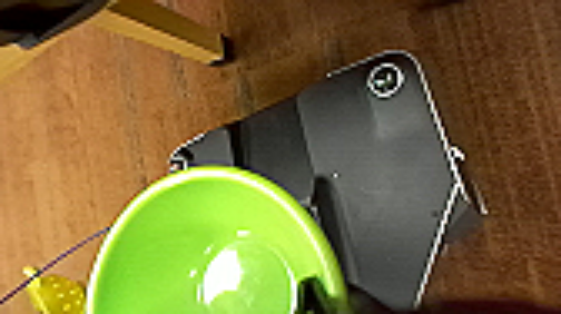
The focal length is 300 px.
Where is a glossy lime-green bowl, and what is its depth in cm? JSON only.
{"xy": [212, 258], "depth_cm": 18.2}
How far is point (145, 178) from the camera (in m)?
1.311
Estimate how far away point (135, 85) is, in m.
1.324
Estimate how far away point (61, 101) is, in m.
1.686
